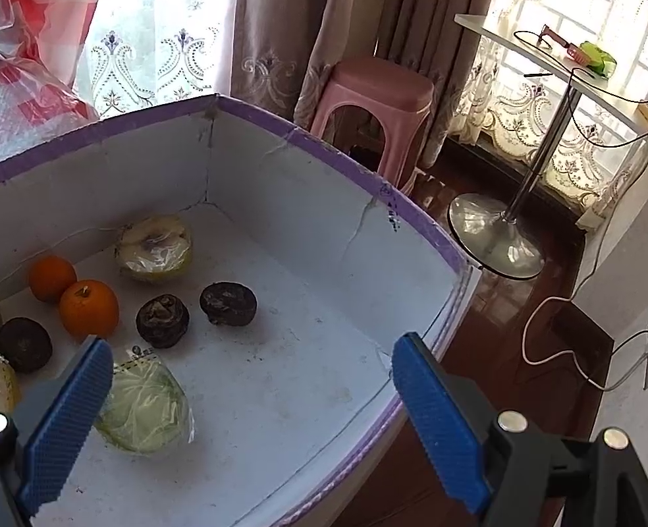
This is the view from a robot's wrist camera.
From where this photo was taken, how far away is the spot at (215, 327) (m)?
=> Approximately 0.291 m.
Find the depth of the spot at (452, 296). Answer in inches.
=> About 9.2 in.
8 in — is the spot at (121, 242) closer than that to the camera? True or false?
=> false
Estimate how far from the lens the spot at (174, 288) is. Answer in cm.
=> Maybe 30.4 cm.
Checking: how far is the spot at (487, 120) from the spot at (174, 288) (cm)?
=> Around 165.6 cm.
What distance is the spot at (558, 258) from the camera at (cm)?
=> About 147.0 cm from the camera.
